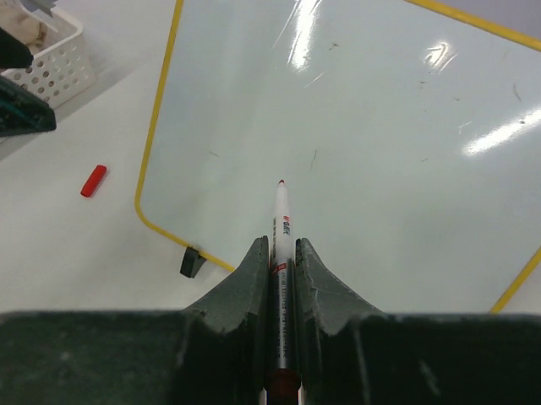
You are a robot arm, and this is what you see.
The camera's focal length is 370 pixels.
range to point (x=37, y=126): 18.3 cm.
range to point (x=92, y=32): 59.0 cm.
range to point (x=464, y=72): 25.3 cm.
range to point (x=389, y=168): 28.8 cm.
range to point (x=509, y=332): 3.2 cm.
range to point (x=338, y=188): 30.8 cm.
